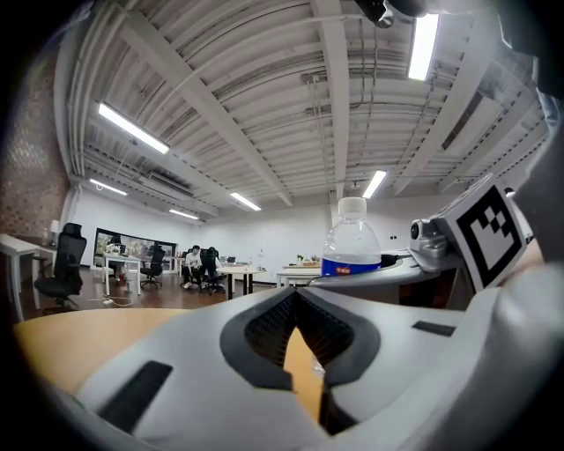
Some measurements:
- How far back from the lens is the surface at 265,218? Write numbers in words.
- Four hundred thirteen centimetres
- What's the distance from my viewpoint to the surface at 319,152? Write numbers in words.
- Two hundred twenty-six centimetres
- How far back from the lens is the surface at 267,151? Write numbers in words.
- Two hundred twenty-two centimetres
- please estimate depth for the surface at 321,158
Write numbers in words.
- Two hundred forty-two centimetres
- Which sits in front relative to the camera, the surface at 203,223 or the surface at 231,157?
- The surface at 231,157
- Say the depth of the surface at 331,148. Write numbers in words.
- Two hundred fourteen centimetres
